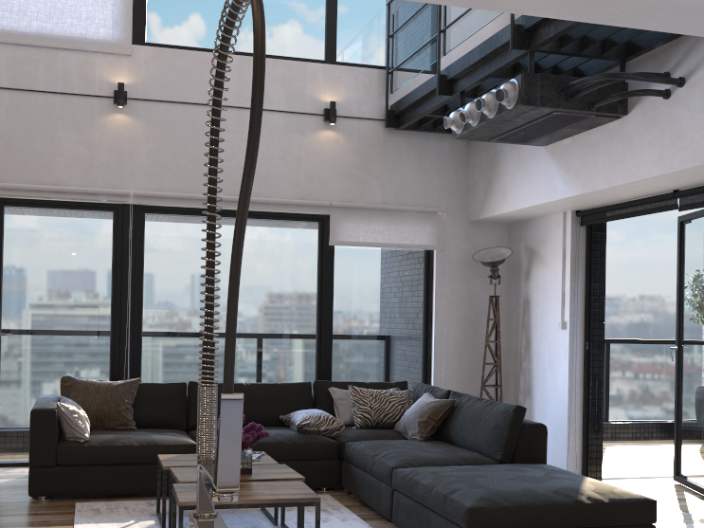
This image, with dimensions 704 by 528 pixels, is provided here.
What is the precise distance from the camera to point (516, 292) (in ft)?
24.0

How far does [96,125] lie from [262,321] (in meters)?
2.03

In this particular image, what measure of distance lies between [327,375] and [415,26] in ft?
9.49

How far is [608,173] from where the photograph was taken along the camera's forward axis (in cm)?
546

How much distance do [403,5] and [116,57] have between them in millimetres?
2352

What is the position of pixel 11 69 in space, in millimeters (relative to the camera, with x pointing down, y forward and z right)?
(-1474, 6329, -2580)

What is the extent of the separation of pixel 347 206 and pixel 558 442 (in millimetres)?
2532

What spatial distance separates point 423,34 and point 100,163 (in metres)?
2.67

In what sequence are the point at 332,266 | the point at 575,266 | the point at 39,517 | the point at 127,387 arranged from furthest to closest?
1. the point at 332,266
2. the point at 575,266
3. the point at 127,387
4. the point at 39,517

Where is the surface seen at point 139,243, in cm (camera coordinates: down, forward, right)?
(-17, 659, -168)

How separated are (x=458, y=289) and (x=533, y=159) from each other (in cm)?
146

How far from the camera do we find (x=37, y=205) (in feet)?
21.0

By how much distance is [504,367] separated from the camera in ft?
24.4

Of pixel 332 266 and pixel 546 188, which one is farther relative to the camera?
pixel 332 266

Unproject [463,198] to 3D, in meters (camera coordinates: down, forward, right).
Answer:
(-0.56, 7.40, 0.97)

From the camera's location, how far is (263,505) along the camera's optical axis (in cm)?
376

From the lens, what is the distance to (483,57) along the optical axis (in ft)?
18.3

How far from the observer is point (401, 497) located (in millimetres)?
4593

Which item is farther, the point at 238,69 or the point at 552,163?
the point at 238,69

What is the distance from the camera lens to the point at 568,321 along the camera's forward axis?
258 inches

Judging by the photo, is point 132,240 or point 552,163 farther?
point 132,240

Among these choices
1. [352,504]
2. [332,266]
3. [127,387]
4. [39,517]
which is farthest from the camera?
[332,266]

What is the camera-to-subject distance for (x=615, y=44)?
511cm
